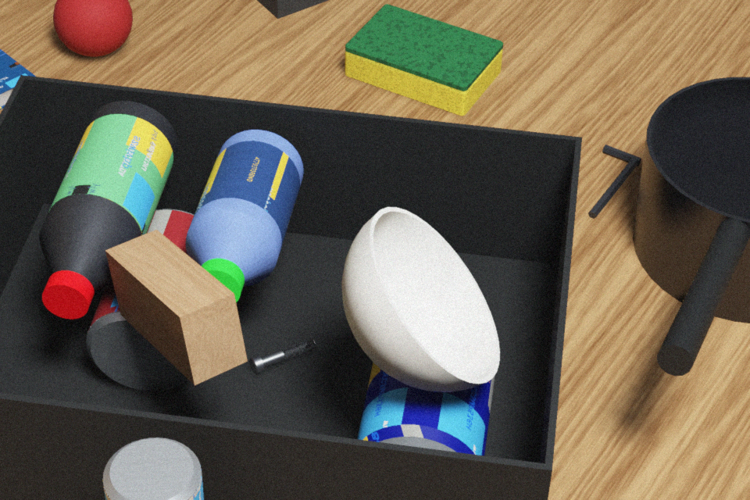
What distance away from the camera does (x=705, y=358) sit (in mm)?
1131

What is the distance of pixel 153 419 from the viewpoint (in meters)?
0.921

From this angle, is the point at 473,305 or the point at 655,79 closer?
the point at 473,305

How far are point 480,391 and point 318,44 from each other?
478 millimetres

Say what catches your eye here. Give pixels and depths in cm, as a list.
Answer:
- sponge [423, 59]: 132.9 cm

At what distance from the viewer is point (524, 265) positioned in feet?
3.913

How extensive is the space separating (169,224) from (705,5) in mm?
594

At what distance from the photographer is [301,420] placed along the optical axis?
1076 mm

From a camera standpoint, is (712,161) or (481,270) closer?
(481,270)

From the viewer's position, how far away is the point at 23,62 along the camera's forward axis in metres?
1.367

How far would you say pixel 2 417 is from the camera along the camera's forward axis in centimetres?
93.9

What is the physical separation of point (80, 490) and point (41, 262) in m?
0.257

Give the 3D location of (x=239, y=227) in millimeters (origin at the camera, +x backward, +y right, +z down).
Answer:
(-1045, -87, -14)

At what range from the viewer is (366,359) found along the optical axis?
3.669ft

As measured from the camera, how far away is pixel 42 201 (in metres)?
1.227

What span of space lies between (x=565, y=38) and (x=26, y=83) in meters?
0.491

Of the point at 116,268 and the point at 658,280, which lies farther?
the point at 658,280

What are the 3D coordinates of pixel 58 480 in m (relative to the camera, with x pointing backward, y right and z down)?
(-0.971, -0.190, 0.138)
